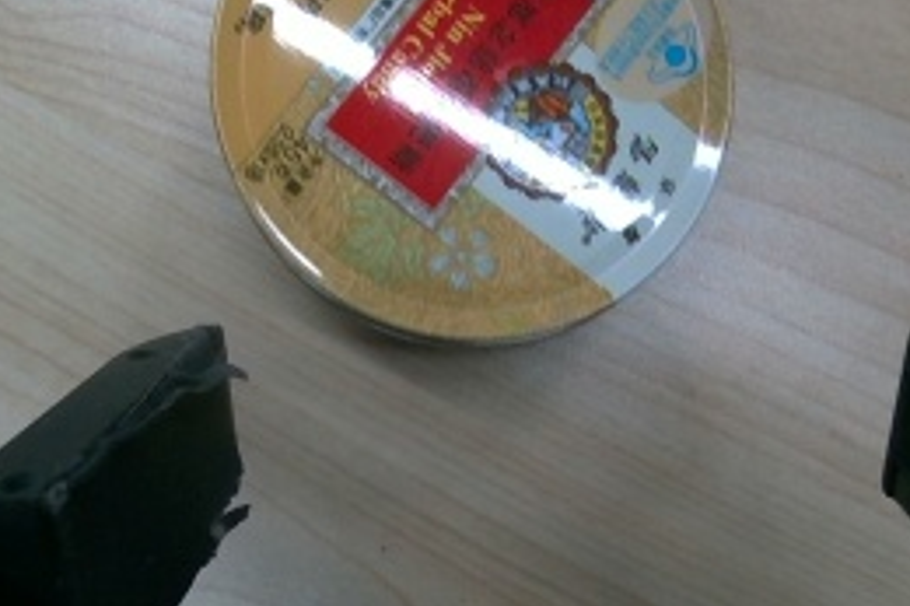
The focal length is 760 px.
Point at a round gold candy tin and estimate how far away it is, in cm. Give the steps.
Pixel: (470, 78)
Edges: (218, 120), (726, 120)
Apparent span = 726 − 218 = 508 px
Physical span ≈ 6.7 cm
Distance = focal length × physical span / apparent span = 760 × 6.7 / 508 = 10.0 cm
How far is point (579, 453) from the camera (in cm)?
12.4
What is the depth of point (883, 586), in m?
0.13
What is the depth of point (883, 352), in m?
0.13
